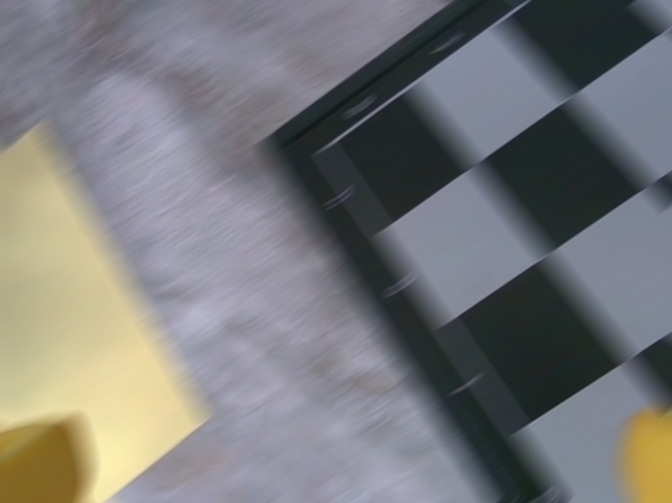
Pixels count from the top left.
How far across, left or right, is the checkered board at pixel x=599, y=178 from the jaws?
right: 8.3 cm
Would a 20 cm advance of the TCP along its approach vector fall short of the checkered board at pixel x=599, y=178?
no
